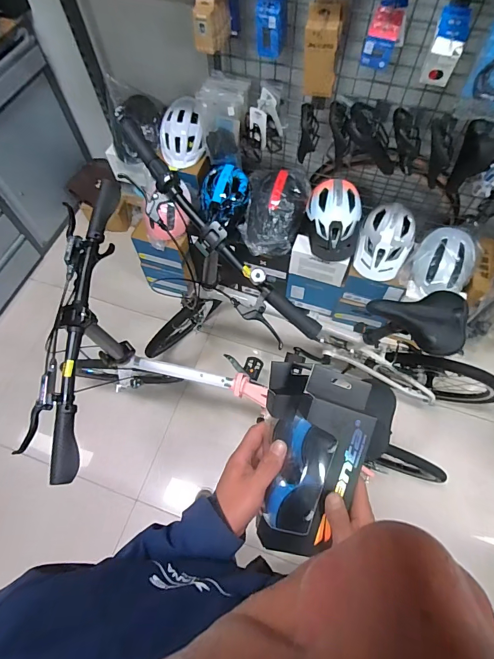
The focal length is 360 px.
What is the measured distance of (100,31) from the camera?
4.529 ft

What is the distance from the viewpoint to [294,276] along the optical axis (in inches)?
63.93

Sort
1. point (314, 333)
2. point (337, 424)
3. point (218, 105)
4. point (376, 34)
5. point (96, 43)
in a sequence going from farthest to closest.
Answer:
point (96, 43) → point (218, 105) → point (376, 34) → point (314, 333) → point (337, 424)

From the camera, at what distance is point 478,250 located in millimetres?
1425

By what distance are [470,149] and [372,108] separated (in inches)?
12.93

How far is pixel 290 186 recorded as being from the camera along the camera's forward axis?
4.699ft

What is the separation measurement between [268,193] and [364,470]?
108.1 centimetres

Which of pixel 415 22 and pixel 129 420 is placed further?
pixel 129 420

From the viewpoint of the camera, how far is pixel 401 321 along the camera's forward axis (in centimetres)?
95.6

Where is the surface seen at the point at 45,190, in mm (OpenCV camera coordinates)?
(-1008, -696, 1823)

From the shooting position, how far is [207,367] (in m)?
1.758

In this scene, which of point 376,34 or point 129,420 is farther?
point 129,420

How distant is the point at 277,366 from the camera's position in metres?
0.506

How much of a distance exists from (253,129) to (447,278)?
888 mm

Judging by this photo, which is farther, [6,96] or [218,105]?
[6,96]

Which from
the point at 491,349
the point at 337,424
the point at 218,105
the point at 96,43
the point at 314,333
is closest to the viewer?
the point at 337,424

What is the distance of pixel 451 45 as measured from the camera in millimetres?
904

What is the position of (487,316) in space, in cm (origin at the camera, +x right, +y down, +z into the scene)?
(88.3, -4.7, 133.6)

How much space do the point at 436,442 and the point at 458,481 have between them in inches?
6.26

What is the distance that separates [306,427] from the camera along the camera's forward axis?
1.530 feet

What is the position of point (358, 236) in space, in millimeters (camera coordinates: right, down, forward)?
(446, -369, 1455)

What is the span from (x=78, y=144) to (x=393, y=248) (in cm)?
163.9

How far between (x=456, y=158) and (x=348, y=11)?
560 millimetres
